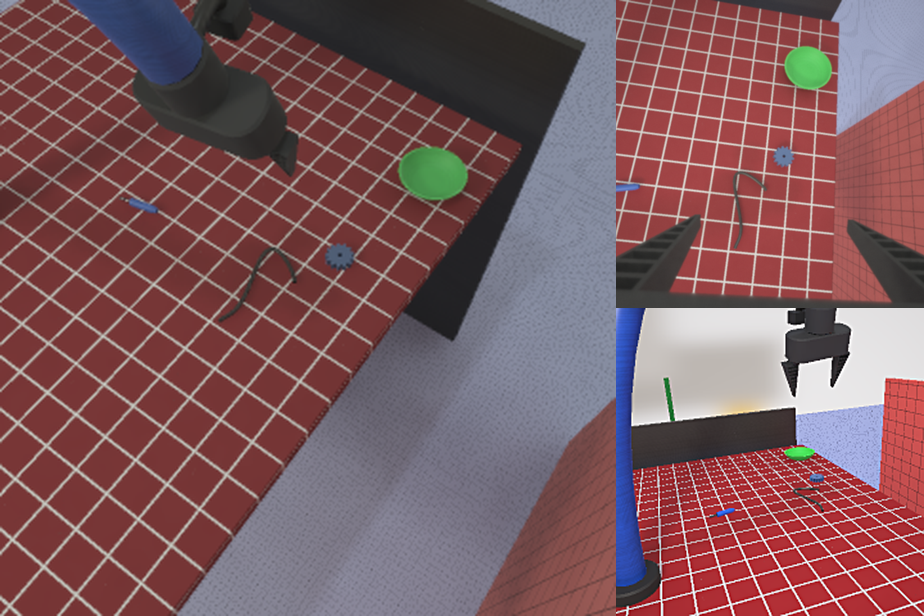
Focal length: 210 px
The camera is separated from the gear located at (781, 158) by 385 mm.
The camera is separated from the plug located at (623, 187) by 328 mm.
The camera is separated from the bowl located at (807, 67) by 444 mm.
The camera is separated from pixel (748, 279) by 342 mm.
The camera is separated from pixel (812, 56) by 443 mm.
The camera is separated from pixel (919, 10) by 1592 mm.
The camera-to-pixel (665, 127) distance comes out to 372 mm.
